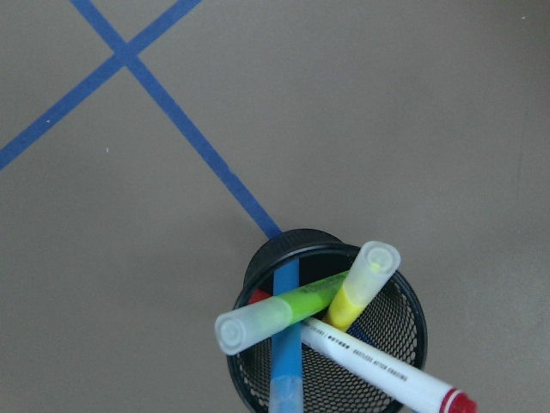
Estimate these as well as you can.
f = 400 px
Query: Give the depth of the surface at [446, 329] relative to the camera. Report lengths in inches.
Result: I'd say 11.0 in.
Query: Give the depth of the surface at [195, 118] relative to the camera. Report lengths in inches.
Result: I'd say 10.5 in.
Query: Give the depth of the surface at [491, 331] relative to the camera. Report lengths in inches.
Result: I'd say 11.0 in.
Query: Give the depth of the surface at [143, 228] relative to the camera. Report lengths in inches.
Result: I'd say 10.5 in.
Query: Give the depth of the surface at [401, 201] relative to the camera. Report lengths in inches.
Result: I'd say 10.8 in.
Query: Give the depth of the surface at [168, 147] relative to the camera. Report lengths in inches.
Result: I'd say 10.5 in.
